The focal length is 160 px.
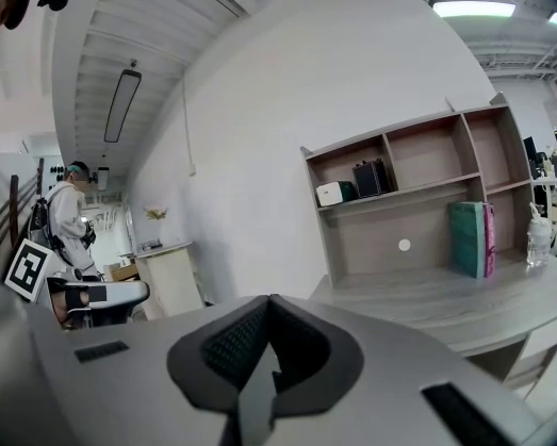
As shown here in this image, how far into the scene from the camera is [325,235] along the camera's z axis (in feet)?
2.16

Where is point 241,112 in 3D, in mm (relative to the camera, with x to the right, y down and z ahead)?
(-237, -727, 909)

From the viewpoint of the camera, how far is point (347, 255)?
0.72 m

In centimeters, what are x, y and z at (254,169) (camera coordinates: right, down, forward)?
(-14.5, -31.9, 92.4)

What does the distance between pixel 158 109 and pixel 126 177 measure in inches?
98.73

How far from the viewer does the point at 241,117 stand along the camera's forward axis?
916mm

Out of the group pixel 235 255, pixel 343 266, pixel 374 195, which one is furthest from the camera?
pixel 235 255

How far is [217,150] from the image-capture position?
1068 millimetres

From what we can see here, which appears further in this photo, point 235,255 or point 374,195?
point 235,255

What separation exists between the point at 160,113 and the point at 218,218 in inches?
73.74

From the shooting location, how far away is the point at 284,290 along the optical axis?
0.94 m

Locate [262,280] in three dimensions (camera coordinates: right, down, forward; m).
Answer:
(-0.102, 0.379, 1.022)

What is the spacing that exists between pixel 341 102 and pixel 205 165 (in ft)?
3.42

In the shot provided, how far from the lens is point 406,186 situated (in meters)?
0.55

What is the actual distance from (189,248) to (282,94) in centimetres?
154.0

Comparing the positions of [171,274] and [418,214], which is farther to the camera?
[171,274]

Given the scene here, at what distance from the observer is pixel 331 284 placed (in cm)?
65.2

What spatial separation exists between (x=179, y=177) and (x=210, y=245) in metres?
0.78

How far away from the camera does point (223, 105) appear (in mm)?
983

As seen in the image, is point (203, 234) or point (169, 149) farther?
point (169, 149)

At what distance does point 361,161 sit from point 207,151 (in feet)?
3.57

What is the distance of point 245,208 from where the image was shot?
3.286 feet

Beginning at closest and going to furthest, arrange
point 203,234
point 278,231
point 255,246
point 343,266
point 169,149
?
point 343,266 → point 278,231 → point 255,246 → point 203,234 → point 169,149
